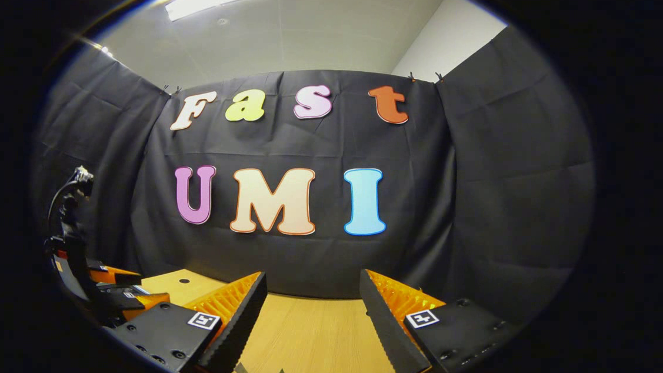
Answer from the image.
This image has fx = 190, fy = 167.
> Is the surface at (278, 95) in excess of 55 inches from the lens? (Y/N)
N
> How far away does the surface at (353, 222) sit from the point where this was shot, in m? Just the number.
0.764
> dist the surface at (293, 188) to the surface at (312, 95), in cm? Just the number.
56.6
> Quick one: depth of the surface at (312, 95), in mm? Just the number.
877
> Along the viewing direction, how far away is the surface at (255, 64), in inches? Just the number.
70.5
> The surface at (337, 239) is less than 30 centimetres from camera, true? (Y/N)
N
